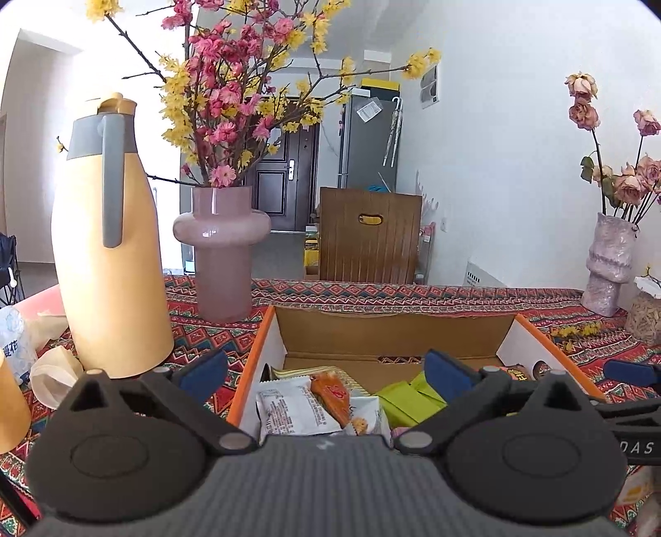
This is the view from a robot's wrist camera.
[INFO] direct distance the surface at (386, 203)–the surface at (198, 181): 34.7 in
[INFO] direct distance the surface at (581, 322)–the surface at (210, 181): 29.2 in
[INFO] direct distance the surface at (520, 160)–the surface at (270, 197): 158.6 in
